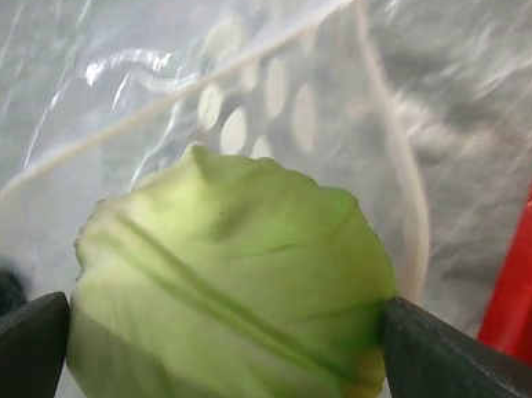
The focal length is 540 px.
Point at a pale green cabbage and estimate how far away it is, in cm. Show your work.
Position in the image: (234, 285)
Endpoints: (72, 302), (379, 345)
Apparent span = √((379 − 72)² + (345 − 302)²) = 310 px
Actual span ≈ 8.1 cm
Distance = focal length × actual span ÷ apparent span = 540 × 8.1 ÷ 310 = 14.1 cm
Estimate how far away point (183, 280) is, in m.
0.13
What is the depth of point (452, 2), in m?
0.28
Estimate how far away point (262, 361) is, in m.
0.13
